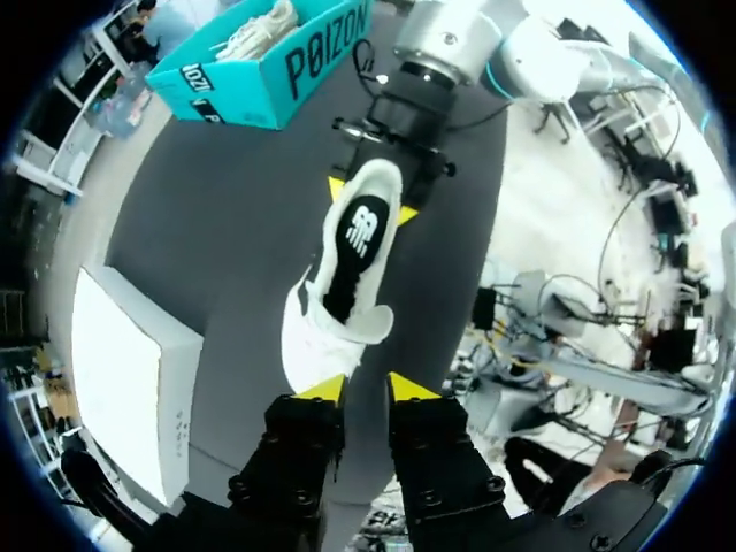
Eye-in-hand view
How far apart are point (547,230) and point (207,177) in real space, point to point? I need it in m.
1.724 m
Estimate the real-world distance between point (193,386) and point (305,228). I need it in m.
0.315 m
Seen from the camera, which is farther off, point (186,301) or point (547,230)?
point (547,230)
Find the distance between point (215,359) and the camera. I need it in m.
0.301 m
camera to point (445,206) distance pls
I need it in m.
0.353 m
Guess how far point (193,386) is from the lens. I need it in m.
0.290 m
